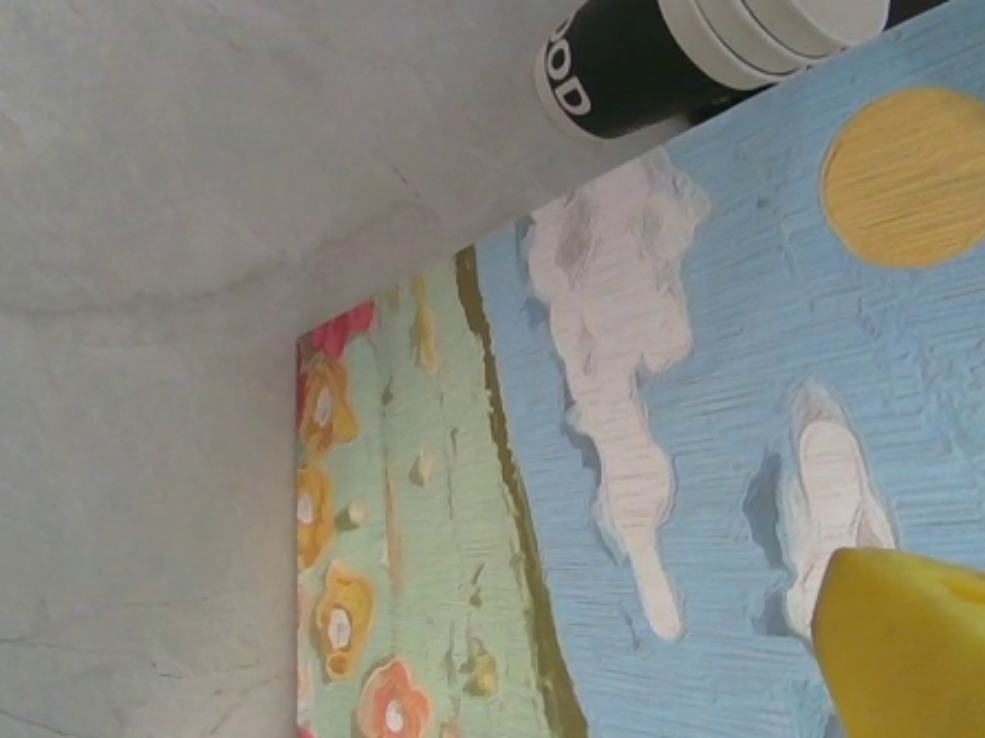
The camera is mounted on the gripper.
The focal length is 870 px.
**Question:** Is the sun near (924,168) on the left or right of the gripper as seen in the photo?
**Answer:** With respect to the fingers, the sun near (924,168) is located on the right.

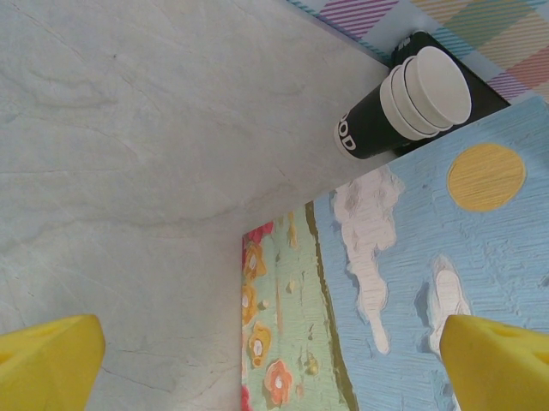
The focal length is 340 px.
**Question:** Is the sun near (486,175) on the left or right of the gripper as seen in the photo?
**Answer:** With respect to the fingers, the sun near (486,175) is located on the right.

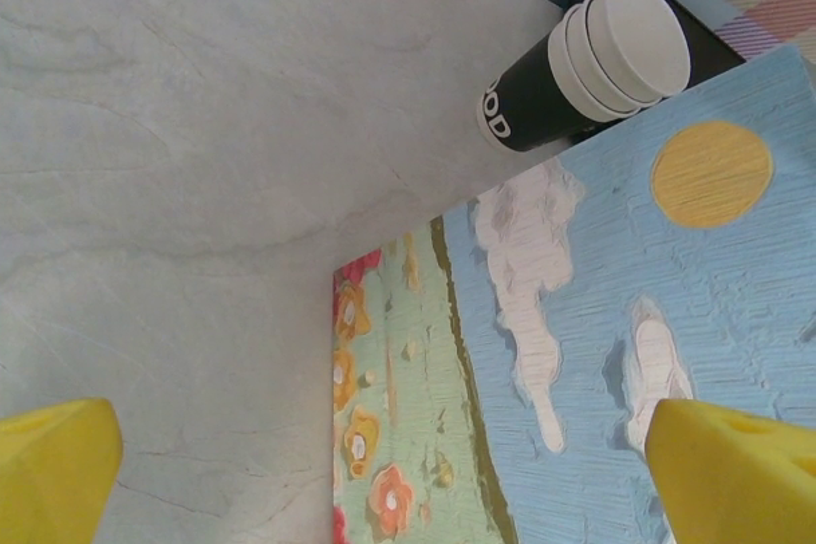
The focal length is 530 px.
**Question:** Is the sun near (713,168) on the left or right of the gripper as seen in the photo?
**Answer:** With respect to the fingers, the sun near (713,168) is located on the right.

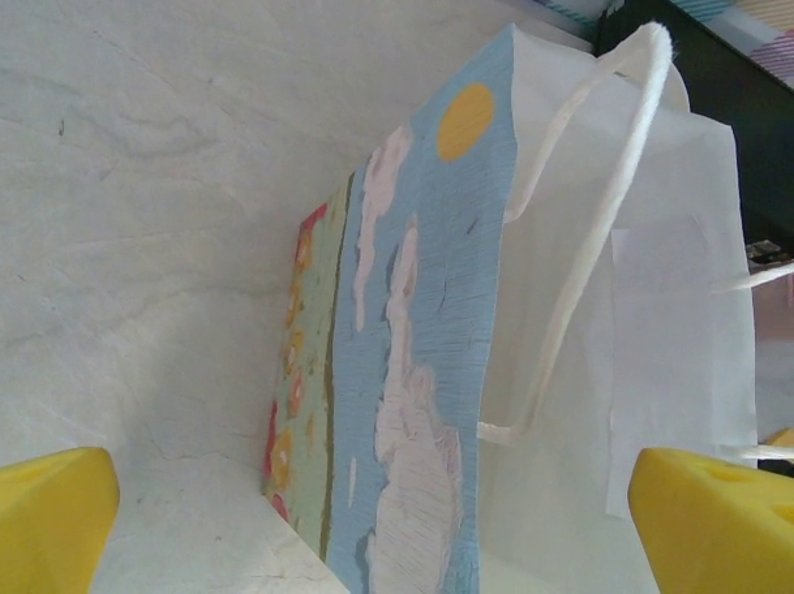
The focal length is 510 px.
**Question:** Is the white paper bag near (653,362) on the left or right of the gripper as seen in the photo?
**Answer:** With respect to the fingers, the white paper bag near (653,362) is located on the right.

